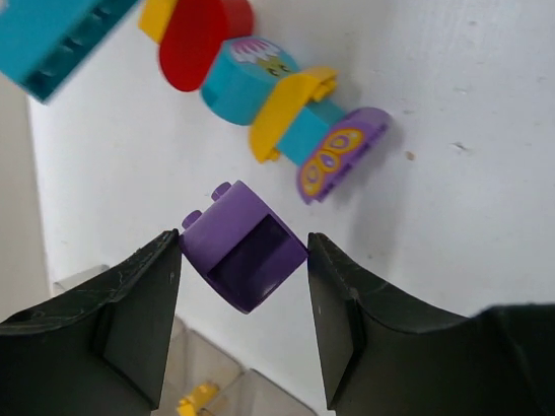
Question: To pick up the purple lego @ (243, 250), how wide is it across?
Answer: About 3.7 centimeters.

